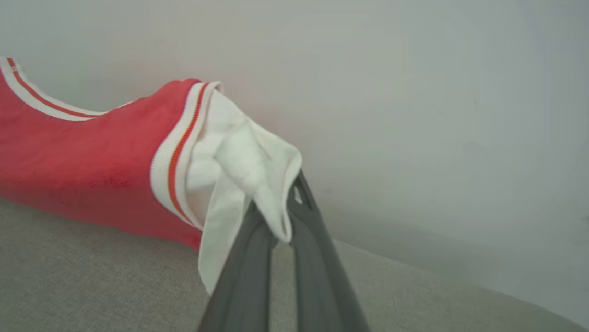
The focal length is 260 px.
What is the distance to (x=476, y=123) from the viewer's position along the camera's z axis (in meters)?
0.32

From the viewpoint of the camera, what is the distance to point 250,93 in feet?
1.19

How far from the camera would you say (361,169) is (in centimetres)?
40.5

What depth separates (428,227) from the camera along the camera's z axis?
1.388 ft

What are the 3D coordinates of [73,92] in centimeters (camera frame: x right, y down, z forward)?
(-41.5, -13.8, 43.8)

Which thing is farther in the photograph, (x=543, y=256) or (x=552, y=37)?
(x=543, y=256)

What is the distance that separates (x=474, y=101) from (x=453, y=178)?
0.12 metres

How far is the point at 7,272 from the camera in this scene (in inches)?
6.89

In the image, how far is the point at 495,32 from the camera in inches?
10.16

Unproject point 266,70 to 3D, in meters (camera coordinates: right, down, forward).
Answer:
(-0.038, -0.128, 0.336)

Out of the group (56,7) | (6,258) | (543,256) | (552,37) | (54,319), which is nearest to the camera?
(54,319)

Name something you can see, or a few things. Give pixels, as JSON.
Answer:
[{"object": "garment", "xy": [76, 152]}]

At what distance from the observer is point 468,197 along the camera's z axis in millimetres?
397

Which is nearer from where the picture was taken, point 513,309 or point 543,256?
point 513,309

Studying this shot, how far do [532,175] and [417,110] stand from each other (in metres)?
0.19

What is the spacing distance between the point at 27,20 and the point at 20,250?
1.358ft

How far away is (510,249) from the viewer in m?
0.43

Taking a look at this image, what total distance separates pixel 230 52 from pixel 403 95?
0.23 meters
